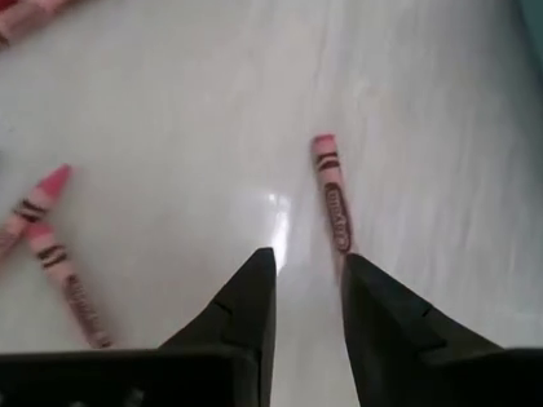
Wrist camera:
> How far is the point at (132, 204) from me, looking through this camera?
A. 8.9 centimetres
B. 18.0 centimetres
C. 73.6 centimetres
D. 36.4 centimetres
B.
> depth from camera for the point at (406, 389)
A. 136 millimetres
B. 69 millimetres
B.
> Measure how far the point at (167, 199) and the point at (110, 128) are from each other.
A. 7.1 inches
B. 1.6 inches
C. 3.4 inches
B.
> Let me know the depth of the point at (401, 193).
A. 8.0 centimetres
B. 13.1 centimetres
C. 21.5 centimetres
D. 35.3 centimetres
C.
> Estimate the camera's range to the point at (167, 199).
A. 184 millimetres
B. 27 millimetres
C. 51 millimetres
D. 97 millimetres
A.
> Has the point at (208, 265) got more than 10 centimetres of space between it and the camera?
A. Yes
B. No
A.
